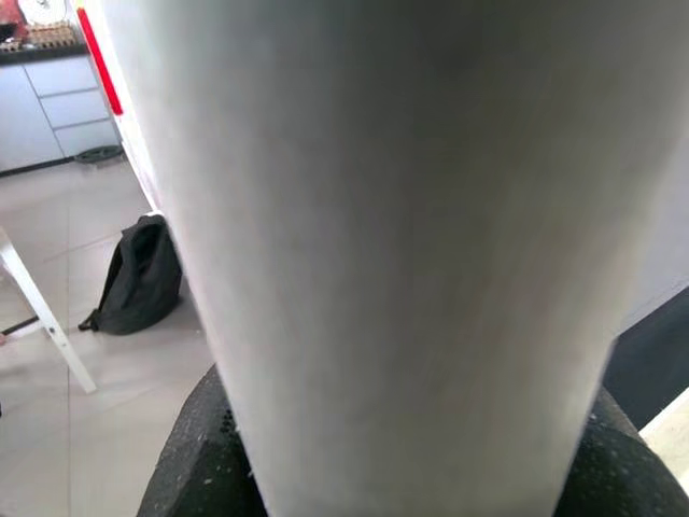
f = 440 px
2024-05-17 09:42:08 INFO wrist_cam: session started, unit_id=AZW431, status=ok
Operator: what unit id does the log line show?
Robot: the unit id in the log is AZW431.
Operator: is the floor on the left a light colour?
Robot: yes, the floor there is a pale tile.
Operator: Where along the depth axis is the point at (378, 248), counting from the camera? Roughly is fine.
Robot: about 0.05 m
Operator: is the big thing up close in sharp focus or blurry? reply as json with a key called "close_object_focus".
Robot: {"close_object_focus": "blurry"}
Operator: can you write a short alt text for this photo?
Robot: a blurry grey surface fills the middle of the view, with a tiled floor, a black bag and white cabinets off to the left.
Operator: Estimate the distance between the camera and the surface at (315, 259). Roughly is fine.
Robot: about 0.05 m
